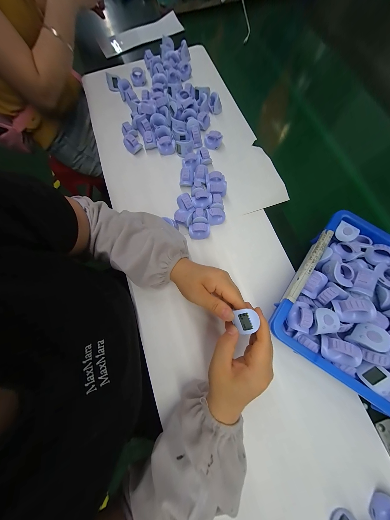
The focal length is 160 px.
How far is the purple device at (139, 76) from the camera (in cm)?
43.5
